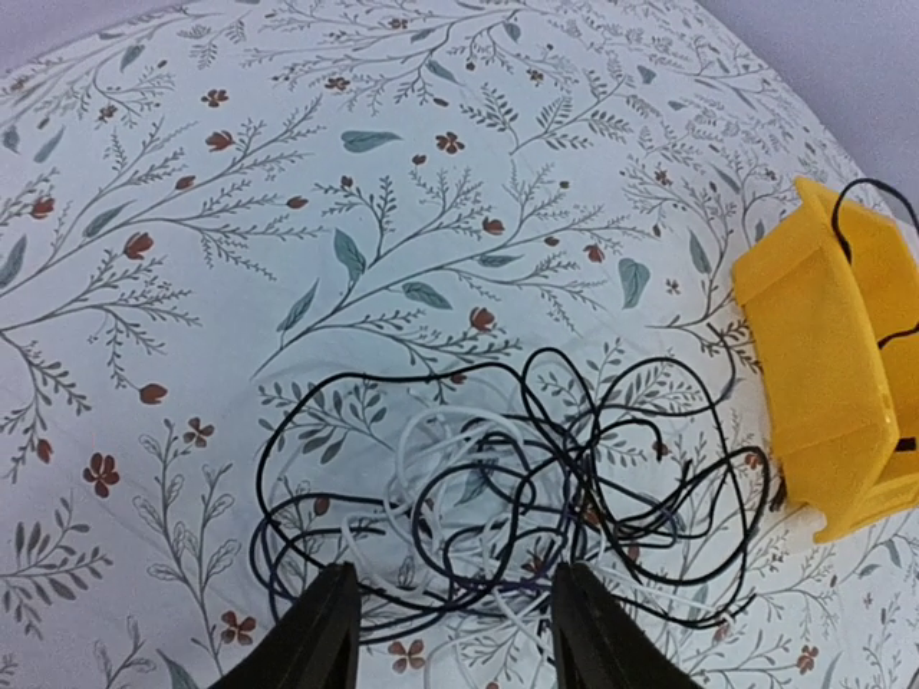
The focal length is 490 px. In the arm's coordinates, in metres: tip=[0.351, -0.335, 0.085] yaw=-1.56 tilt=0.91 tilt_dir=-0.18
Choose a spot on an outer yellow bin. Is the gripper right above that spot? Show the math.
Outer yellow bin: at (843, 395)
Going straight down, the gripper lands at: (406, 571)
Gap right in the image ≈ 0.188 m
Gap up in the image ≈ 0.056 m
Image right, in the arm's axes = (cos(yaw), sin(yaw)) = (cos(-1.56), sin(-1.56)) = (0.011, -1.000)
Image up, in the arm's axes = (-sin(yaw), cos(yaw)) = (1.000, 0.011)
Move = gap right × image right + gap up × image up = 0.188 × (0.011, -1.000) + 0.056 × (1.000, 0.011) = (0.058, -0.187) m
Goal = tip + move = (0.351, -0.335) + (0.058, -0.187) = (0.409, -0.522) m
Distance to move = √(0.058² + (-0.187)²) = 0.196 m
Lined up (within 0.02 m)? 0.196 ≥ 0.02, so no
